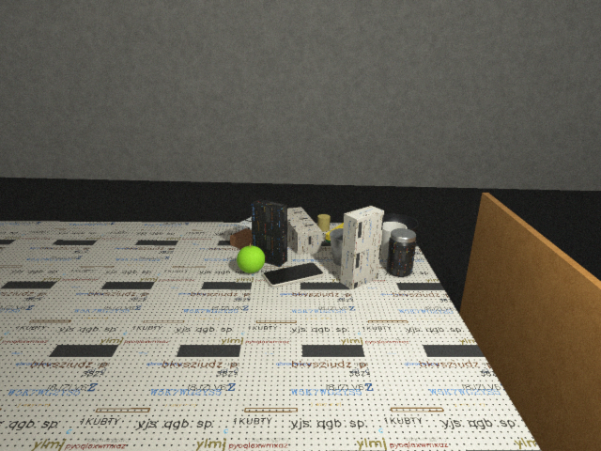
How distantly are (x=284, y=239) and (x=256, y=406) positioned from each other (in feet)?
1.618

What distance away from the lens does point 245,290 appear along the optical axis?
1.026m

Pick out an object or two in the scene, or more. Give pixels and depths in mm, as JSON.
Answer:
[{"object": "box", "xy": [302, 232], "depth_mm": 1179}, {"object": "jar", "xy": [401, 252], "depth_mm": 1060}]

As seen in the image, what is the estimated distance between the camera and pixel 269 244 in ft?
3.689

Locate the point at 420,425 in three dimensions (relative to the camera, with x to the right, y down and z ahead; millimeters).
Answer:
(187, 311, 673)

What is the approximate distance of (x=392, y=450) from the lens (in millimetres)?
631

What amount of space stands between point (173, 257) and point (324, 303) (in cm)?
45.5

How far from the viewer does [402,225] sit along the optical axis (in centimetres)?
120.0

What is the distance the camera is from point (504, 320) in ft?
4.059

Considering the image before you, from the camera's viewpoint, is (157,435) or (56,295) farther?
(56,295)

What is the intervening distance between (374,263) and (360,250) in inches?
2.90

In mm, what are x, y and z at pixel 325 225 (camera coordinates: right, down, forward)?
(77, -1, 1339)

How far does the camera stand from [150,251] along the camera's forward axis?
1.209 meters

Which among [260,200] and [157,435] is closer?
[157,435]

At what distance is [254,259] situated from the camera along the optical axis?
1069 millimetres

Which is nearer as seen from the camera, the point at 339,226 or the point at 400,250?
the point at 400,250

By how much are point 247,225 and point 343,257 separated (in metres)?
0.396

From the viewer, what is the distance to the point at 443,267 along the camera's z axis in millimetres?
2806
